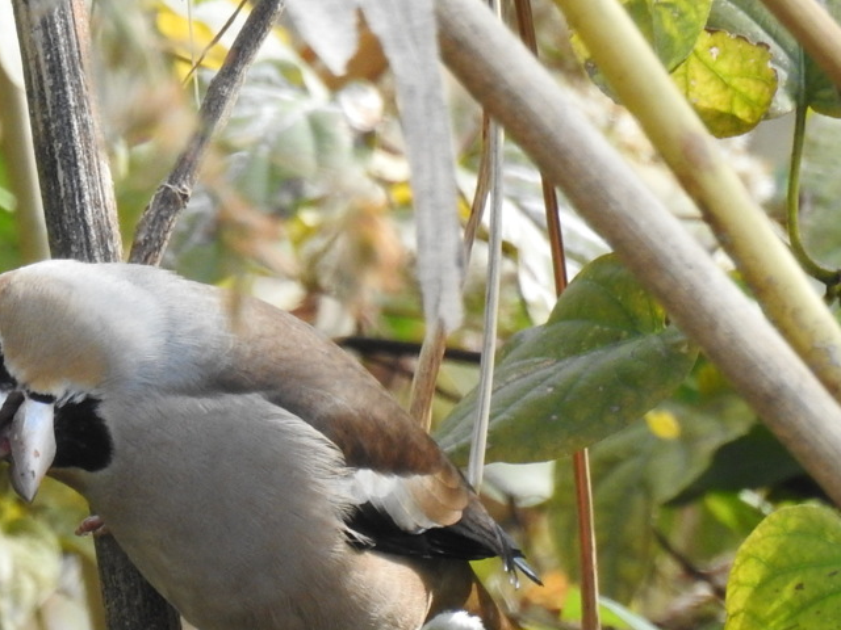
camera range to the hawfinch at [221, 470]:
49 centimetres.
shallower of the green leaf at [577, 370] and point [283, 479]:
The green leaf at [577, 370].
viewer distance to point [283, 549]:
50 centimetres.
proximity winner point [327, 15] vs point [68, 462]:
Point [327, 15].
